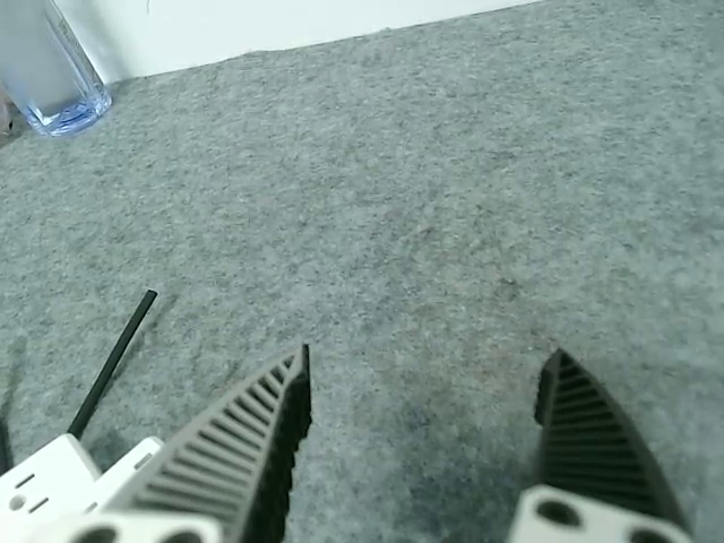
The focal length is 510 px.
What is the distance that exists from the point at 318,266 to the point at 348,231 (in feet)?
0.09

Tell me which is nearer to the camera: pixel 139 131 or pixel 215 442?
pixel 215 442

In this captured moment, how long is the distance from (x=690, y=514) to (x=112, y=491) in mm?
195

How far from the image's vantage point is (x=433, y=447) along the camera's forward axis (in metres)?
0.19

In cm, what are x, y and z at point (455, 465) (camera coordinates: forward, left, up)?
(18.6, -3.5, -7.0)

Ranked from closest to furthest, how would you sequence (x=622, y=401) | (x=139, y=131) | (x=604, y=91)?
(x=622, y=401) → (x=604, y=91) → (x=139, y=131)

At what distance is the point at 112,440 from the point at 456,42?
33.7cm

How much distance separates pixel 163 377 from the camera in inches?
9.11

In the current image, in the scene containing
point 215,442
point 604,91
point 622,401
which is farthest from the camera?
point 604,91

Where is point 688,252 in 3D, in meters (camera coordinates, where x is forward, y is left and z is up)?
(0.228, -0.146, 0.009)

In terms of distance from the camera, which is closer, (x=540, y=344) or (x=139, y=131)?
(x=540, y=344)

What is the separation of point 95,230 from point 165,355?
11.4 centimetres

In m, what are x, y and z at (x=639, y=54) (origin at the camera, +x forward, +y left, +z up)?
(0.329, -0.180, 0.140)

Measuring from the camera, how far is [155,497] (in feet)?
0.26

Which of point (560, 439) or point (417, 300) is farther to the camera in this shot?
point (417, 300)

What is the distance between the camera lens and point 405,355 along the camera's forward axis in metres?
0.22

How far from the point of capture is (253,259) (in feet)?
0.88

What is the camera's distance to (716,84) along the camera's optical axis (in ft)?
0.98

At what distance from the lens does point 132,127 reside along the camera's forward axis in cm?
37.3

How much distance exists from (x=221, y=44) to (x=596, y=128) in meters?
0.29

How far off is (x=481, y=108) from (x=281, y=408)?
271mm

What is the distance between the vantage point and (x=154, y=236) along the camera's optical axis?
293mm

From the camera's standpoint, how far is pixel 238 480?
85 millimetres
